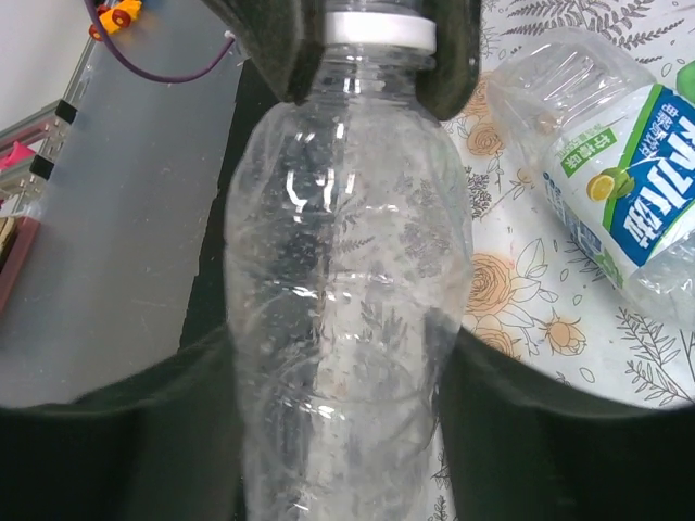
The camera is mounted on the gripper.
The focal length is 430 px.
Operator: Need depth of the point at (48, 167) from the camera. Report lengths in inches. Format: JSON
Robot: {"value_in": 25.4}
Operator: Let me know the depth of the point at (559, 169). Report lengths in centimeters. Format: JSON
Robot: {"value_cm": 20.0}
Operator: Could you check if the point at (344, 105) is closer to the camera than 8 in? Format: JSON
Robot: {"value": true}
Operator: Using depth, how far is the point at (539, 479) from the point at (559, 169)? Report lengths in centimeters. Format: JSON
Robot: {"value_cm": 17.2}
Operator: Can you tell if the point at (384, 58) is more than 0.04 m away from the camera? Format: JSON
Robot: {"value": true}
